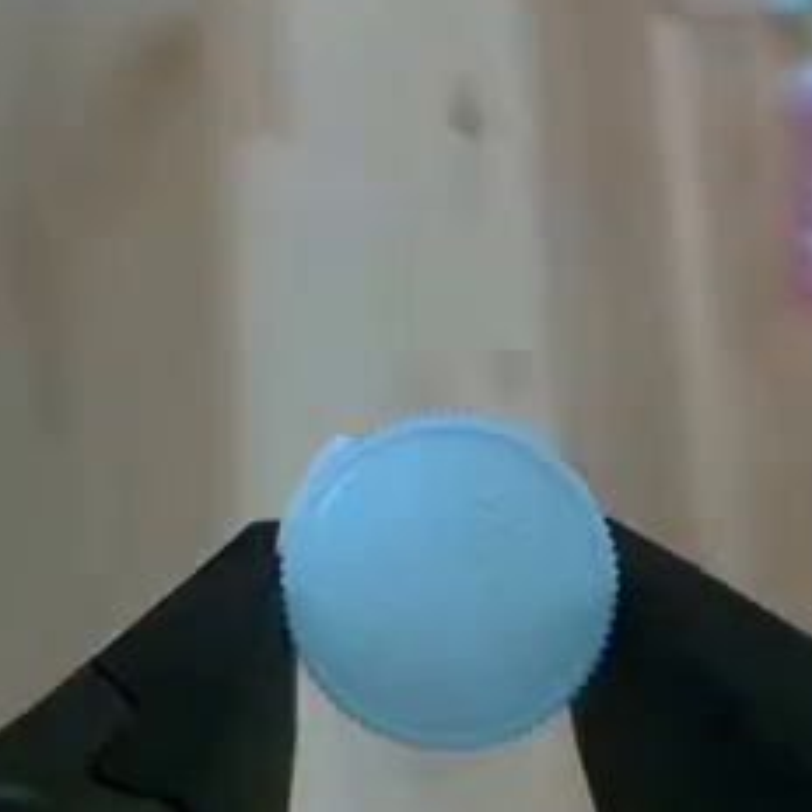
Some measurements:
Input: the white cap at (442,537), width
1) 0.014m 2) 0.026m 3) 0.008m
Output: 2
